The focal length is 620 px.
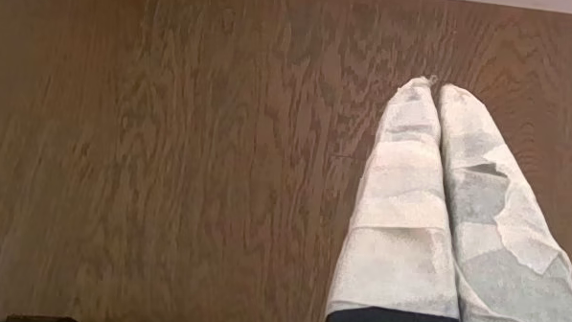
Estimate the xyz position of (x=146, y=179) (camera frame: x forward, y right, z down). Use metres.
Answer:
(0.760, -0.161, 0.021)

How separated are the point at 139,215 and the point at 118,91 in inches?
6.21

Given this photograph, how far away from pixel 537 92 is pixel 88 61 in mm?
558

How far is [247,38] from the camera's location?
0.786 metres

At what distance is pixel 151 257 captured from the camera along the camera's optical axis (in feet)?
2.418

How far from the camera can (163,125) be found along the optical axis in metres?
0.774

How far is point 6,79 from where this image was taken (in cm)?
81.6

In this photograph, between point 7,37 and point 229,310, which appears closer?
point 229,310

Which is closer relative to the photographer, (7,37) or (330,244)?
(330,244)

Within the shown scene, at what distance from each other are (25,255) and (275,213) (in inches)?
11.35

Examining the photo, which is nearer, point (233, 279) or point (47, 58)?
point (233, 279)

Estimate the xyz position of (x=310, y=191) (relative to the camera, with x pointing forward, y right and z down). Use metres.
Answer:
(0.729, 0.031, 0.035)

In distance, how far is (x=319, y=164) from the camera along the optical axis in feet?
2.413

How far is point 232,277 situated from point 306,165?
0.499ft

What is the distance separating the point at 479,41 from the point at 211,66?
13.21 inches

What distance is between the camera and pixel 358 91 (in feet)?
2.459

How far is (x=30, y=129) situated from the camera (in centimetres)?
79.5

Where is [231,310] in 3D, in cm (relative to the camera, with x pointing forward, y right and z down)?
(71.0, -5.7, 16.6)

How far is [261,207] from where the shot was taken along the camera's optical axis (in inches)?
28.83

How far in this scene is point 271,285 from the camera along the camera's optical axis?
0.710 meters

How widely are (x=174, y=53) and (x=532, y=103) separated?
1.465ft
